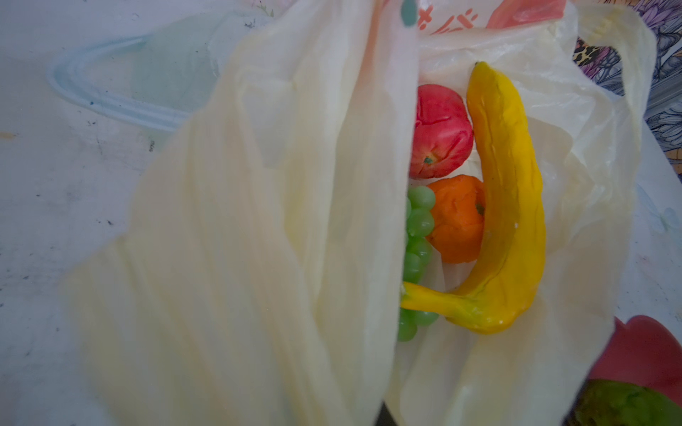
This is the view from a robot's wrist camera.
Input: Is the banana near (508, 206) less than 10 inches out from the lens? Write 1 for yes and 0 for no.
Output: 1
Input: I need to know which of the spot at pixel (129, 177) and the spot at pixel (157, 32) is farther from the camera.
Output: The spot at pixel (157, 32).
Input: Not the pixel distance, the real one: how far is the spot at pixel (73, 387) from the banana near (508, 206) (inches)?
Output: 9.9 inches.
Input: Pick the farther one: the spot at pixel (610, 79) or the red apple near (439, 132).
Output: The spot at pixel (610, 79).
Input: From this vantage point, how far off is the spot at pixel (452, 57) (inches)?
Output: 7.3 inches.
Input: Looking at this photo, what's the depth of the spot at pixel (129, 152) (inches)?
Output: 6.3 inches.
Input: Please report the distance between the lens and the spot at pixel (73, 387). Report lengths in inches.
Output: 4.5 inches.
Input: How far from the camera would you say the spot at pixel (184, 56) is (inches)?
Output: 7.8 inches.
